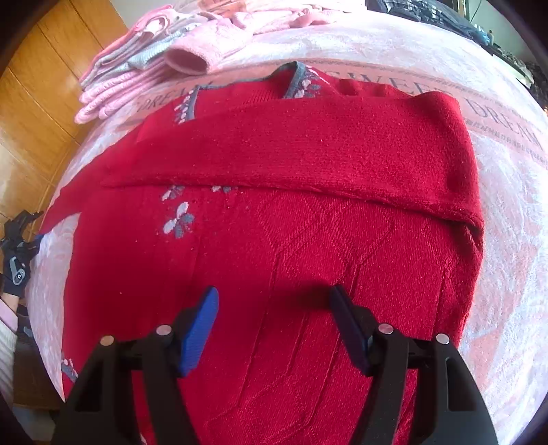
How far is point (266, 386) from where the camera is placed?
0.332ft

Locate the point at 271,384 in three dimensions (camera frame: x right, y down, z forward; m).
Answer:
(-0.002, 0.090, 0.101)

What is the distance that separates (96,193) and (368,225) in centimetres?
34.7

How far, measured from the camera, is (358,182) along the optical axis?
13.2cm

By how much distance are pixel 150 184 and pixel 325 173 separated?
0.173m

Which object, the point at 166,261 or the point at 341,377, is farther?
the point at 166,261

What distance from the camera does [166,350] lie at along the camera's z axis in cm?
6.4

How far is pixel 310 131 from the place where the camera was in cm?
15.7

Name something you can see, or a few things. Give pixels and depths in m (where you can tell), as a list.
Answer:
- red sweater (274, 246): 0.134 m
- grey collar (298, 82): 0.180 m
- bed (507, 240)

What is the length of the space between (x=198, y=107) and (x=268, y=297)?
0.251m

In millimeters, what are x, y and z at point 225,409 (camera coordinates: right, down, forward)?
(-31, 116, 98)

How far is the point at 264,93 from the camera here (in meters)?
0.202

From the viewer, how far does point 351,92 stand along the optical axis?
0.552 feet

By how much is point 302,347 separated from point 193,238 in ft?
0.352

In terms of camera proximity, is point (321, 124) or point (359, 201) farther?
point (321, 124)

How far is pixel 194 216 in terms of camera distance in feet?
0.517

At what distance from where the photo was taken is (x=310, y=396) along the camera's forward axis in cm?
9.4

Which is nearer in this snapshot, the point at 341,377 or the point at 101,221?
the point at 341,377
